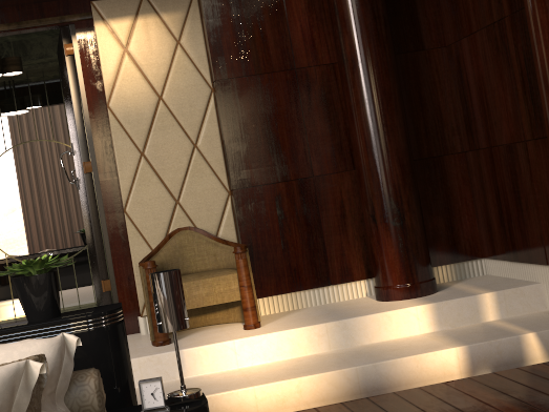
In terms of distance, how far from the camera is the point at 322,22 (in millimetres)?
5205

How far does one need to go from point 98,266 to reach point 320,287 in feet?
4.12

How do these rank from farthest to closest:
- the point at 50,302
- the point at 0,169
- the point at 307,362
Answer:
1. the point at 0,169
2. the point at 307,362
3. the point at 50,302

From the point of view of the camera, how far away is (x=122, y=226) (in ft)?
17.1

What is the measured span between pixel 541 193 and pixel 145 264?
195 centimetres

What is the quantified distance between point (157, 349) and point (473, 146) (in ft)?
6.78

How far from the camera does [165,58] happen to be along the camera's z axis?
5137 millimetres

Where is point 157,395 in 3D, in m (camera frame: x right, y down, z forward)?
(-0.34, 0.55, 2.69)

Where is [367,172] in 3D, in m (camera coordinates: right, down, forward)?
(0.49, -0.17, 4.92)

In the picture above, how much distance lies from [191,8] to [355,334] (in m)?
2.02

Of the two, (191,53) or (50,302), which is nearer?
(50,302)

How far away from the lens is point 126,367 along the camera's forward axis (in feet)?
9.67

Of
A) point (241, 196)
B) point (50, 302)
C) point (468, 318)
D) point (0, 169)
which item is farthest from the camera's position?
point (0, 169)

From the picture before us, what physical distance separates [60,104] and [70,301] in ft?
4.84

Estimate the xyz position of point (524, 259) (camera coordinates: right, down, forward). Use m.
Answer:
(1.27, 0.27, 4.83)

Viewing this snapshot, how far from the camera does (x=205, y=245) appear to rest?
5013 mm

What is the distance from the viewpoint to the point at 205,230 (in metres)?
5.17

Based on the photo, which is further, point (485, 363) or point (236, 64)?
point (236, 64)

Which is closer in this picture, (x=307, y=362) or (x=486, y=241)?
(x=307, y=362)

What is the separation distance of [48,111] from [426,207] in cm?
309

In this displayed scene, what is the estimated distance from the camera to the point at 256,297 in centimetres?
475

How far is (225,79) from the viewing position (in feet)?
16.8

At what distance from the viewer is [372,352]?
4.34 meters
